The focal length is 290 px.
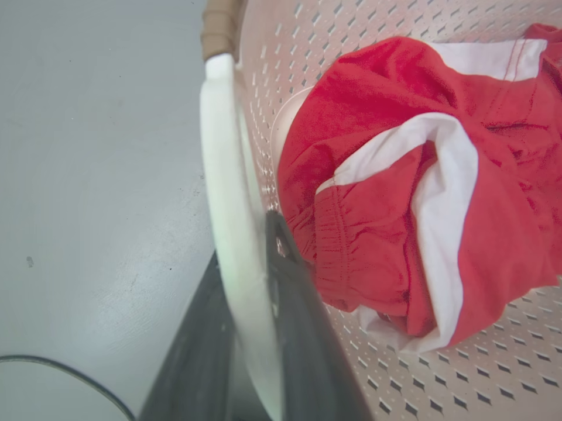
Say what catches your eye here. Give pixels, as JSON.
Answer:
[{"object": "side handle", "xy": [230, 147]}]

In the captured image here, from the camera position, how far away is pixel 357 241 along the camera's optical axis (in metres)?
0.20

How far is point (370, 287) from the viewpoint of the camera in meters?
0.20

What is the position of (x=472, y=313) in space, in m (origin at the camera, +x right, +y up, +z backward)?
(0.128, -0.069, -0.198)

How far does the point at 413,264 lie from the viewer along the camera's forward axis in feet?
0.67

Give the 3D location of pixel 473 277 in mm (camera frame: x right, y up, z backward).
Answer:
(130, -46, -201)

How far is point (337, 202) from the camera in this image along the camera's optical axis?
20.5 cm

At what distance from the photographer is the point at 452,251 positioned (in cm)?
19.5

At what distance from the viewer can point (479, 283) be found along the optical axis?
0.20 metres

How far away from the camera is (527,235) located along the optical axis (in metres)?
0.19

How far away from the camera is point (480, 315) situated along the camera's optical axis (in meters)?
0.20
